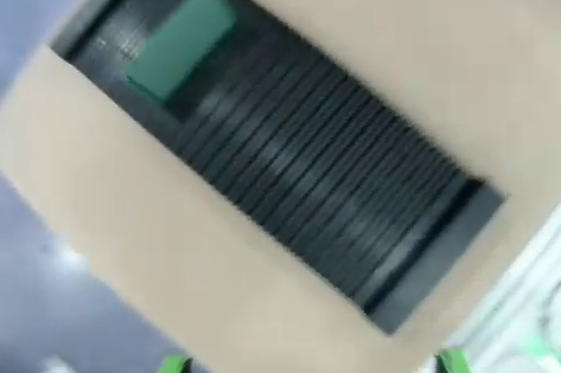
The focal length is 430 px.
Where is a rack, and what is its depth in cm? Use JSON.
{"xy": [317, 177], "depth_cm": 40.8}
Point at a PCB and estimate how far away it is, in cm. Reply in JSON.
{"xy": [180, 39], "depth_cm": 35.5}
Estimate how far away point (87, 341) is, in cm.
141.0
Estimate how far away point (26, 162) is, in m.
0.433
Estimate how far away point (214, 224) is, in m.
0.424
